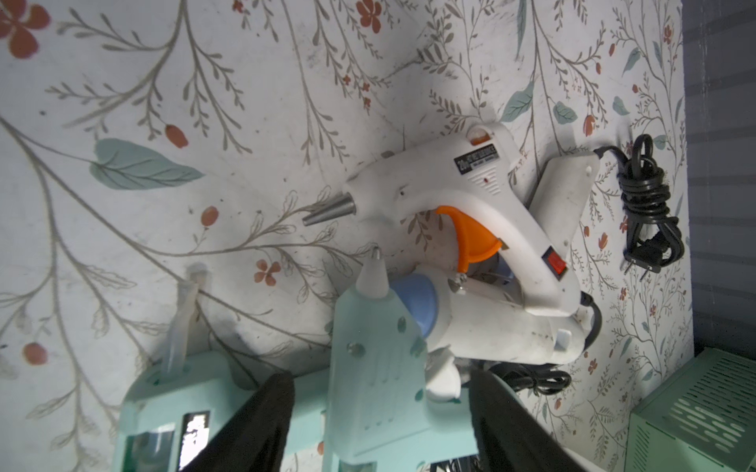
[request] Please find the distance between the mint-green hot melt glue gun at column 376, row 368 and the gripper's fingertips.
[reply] 0.6 centimeters
